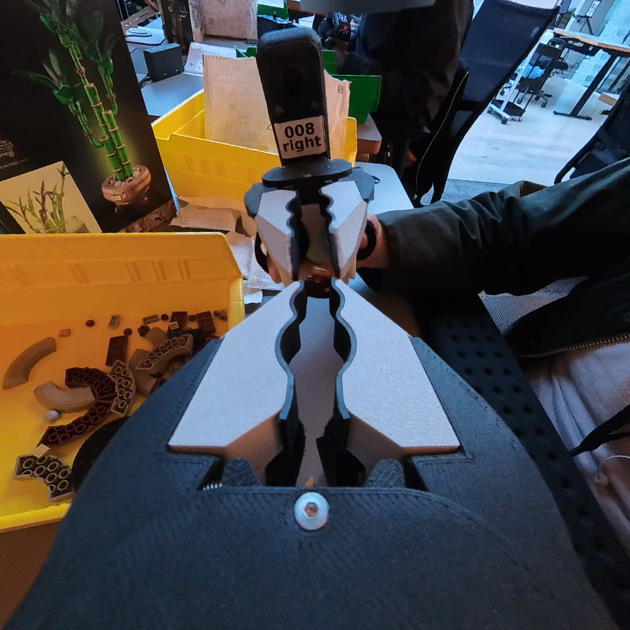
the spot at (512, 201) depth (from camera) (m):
0.357
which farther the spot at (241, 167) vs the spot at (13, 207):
spot at (241, 167)
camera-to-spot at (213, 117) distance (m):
0.501
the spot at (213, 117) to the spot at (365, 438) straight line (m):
0.601
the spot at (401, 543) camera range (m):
0.047
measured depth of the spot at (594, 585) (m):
0.212
